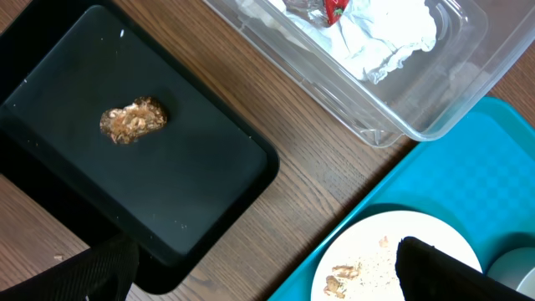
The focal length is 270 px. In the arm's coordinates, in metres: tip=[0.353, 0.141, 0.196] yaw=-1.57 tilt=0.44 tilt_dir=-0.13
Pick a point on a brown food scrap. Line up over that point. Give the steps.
Brown food scrap: at (129, 122)
Going straight down, the gripper lands at: (256, 178)
Offset right in the image ≈ -0.129 m
Offset up in the image ≈ 0.058 m
Image right, in the arm's axes = (cos(yaw), sin(yaw)) = (cos(-1.57), sin(-1.57)) = (0.001, -1.000)
Image up, in the arm's axes = (-sin(yaw), cos(yaw)) = (1.000, 0.001)
Move = offset right · image right + offset up · image up = -0.129 · (0.001, -1.000) + 0.058 · (1.000, 0.001) = (0.058, 0.129) m
New position = tip + move = (0.353, 0.141) + (0.058, 0.129) = (0.411, 0.270) m
Length of the move = √(0.058² + 0.129²) = 0.141 m
Lined up before the move (within 0.02 m)? 0.141 ≥ 0.02, so no
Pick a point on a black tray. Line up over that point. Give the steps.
Black tray: at (165, 188)
Going straight down, the gripper lands at: (256, 178)
Offset right in the image ≈ -0.098 m
Offset up in the image ≈ -0.012 m
Image right, in the arm's axes = (cos(yaw), sin(yaw)) = (cos(-1.57), sin(-1.57)) = (0.001, -1.000)
Image up, in the arm's axes = (-sin(yaw), cos(yaw)) = (1.000, 0.001)
Move = offset right · image right + offset up · image up = -0.098 · (0.001, -1.000) + (-0.012) · (1.000, 0.001) = (-0.012, 0.098) m
New position = tip + move = (0.353, 0.141) + (-0.012, 0.098) = (0.341, 0.239) m
Length of the move = √((-0.012)² + 0.098²) = 0.099 m
Lined up before the move (within 0.02 m)? 0.099 ≥ 0.02, so no
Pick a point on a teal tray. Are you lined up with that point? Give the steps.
Teal tray: at (461, 180)
Going straight down, the gripper lands at: (256, 178)
Offset right in the image ≈ 0.237 m
Offset up in the image ≈ -0.002 m
Image right, in the arm's axes = (cos(yaw), sin(yaw)) = (cos(-1.57), sin(-1.57)) = (0.001, -1.000)
Image up, in the arm's axes = (-sin(yaw), cos(yaw)) = (1.000, 0.001)
Move = offset right · image right + offset up · image up = 0.237 · (0.001, -1.000) + (-0.002) · (1.000, 0.001) = (-0.002, -0.237) m
New position = tip + move = (0.353, 0.141) + (-0.002, -0.237) = (0.351, -0.096) m
Length of the move = √((-0.002)² + (-0.237)²) = 0.237 m
Lined up (within 0.02 m)? 0.237 ≥ 0.02, so no
